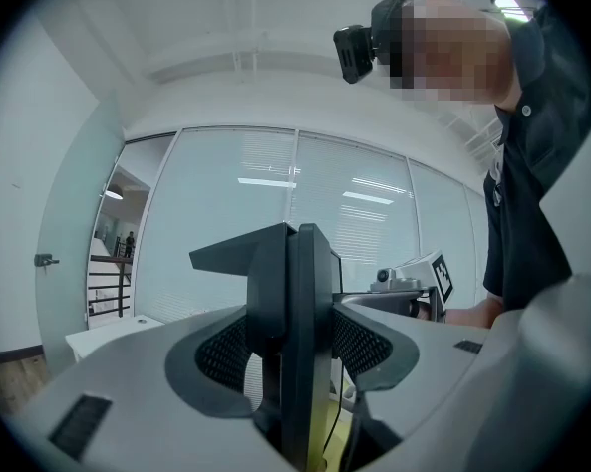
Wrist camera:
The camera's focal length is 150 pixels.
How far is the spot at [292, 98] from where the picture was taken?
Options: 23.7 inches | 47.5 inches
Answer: 47.5 inches
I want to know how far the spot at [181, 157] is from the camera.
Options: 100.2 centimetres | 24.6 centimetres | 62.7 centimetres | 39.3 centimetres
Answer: 100.2 centimetres
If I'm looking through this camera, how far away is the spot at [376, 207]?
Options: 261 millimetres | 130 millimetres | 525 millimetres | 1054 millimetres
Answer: 1054 millimetres
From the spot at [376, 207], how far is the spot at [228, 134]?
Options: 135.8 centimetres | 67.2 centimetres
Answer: 135.8 centimetres
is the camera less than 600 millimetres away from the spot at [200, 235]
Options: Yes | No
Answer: No
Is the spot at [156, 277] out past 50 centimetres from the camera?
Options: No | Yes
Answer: Yes
